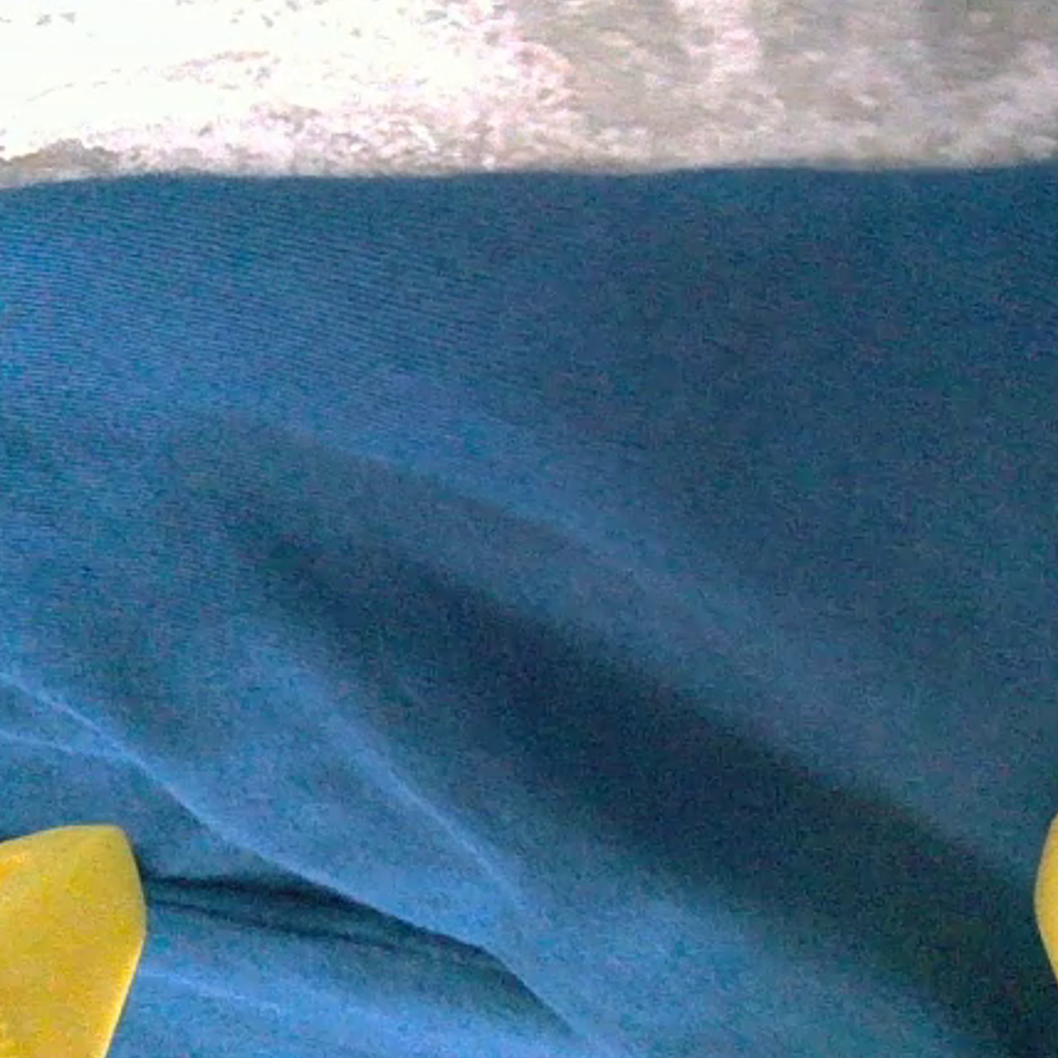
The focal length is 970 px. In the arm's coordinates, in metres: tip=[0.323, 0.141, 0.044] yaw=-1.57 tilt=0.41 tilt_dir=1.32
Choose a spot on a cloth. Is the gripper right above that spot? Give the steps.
Cloth: pixel (584, 611)
Going straight down, the gripper lands at: (640, 779)
Error right in the picture ≈ -0.007 m
Error up in the picture ≈ 0.017 m
Picture right, in the arm's axes = (cos(yaw), sin(yaw)) = (cos(-1.57), sin(-1.57)) = (0.001, -1.000)
Picture up, in the arm's axes = (-sin(yaw), cos(yaw)) = (1.000, 0.001)
Move = error right · picture right + error up · picture up = -0.007 · (0.001, -1.000) + 0.017 · (1.000, 0.001) = (0.017, 0.007) m
Target = tip + move = (0.323, 0.141) + (0.017, 0.007) = (0.340, 0.148) m
Distance to move = √(0.017² + 0.007²) = 0.018 m
Lined up (within 0.02 m)? 0.018 < 0.02, so yes
